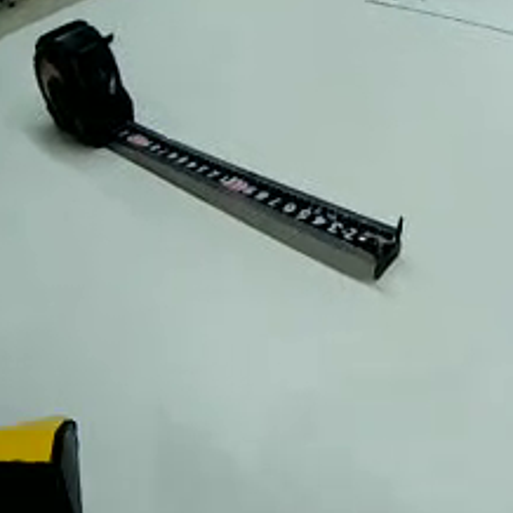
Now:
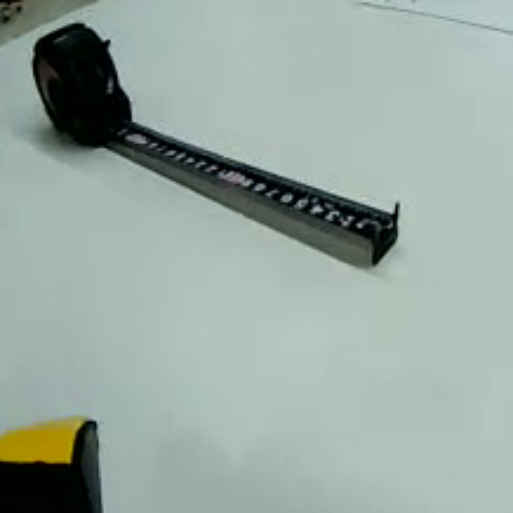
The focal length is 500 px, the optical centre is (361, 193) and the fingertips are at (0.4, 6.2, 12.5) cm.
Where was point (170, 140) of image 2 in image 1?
[173, 142]
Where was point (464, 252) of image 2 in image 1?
[468, 266]
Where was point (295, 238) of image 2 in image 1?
[297, 249]
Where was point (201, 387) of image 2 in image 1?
[199, 400]
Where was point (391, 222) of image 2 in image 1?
[395, 236]
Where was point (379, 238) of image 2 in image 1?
[381, 252]
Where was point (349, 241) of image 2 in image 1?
[351, 253]
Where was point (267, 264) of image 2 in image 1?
[268, 274]
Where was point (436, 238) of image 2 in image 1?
[441, 248]
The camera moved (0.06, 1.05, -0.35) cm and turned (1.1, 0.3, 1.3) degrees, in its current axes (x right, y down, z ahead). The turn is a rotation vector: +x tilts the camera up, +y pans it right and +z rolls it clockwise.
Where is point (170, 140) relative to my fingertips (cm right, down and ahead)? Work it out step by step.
Same point in image 1: (173, 142)
Lens distortion: large, but it mostly cancels out here
Without the rotation = (173, 142) rotated by (-1.1, -0.3, -1.3) degrees = (169, 156)
Disparity in y = 156 - 140 = 16 px
Pixels from centre = 156 - 193 = -37 px
Depth = (focal length * move down - pixels from centre * move ahead) / disparity = (500 * 1.05 - (-37) * (-0.35)) / 16 = (525 - 12.95) / 16 = 512.05 / 16 = 32.0 cm
Right of the camera ~ -13.0 cm
Down from the camera ~ -3.6 cm
Offset = (right, down, depth) - fingertips = (-13.0, -3.6, 32.0) - (0.4, 6.2, 12.5) = (-13.4, -9.8, 19.5) cm
If I closed now, would that point be between the fingertips? no
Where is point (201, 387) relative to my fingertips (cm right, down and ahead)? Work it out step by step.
Same point in image 1: (199, 400)
Lens distortion: too large to triangulate
Depth ~ 19.0 cm
Right of the camera ~ -6.7 cm
Down from the camera ~ 8.1 cm
Offset = (right, down, depth) - fingertips = (-6.7, 8.1, 19.0) - (0.4, 6.2, 12.5) = (-7.1, 1.9, 6.5) cm
If I closed now, would that point be between the fingertips? no
